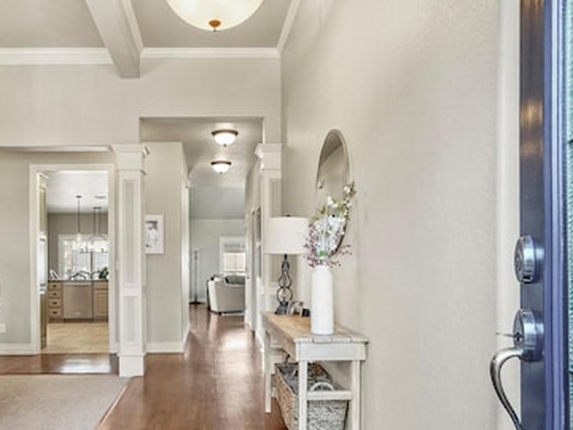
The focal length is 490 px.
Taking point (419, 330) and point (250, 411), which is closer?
point (419, 330)

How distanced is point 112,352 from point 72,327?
312cm

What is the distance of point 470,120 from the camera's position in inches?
61.2

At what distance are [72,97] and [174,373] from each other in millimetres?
2947

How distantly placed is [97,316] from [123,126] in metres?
5.88

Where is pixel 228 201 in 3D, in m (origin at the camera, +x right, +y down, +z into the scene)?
(-1.59, -0.35, 13.09)

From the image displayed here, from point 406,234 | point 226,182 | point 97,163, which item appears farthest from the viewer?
point 226,182

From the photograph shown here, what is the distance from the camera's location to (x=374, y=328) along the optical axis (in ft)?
7.69

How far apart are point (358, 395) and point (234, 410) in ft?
4.81

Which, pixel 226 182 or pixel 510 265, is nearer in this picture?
pixel 510 265

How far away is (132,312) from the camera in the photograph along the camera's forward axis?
183 inches

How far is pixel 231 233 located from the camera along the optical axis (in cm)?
1447

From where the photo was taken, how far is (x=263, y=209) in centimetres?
513

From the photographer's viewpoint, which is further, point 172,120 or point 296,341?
point 172,120

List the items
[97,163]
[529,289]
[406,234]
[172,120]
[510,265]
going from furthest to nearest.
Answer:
[97,163], [172,120], [406,234], [510,265], [529,289]

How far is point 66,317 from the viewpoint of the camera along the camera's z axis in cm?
927

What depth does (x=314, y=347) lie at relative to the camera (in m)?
2.39

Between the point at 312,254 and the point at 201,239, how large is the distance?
1187 centimetres

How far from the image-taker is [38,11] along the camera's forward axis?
3.93 m

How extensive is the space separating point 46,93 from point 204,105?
156 cm

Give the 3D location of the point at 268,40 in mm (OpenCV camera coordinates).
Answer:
(-200, -1638, 4812)

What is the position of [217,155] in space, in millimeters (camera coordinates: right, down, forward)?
(-1166, -974, 8099)

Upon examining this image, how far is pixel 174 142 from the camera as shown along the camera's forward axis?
6557 mm
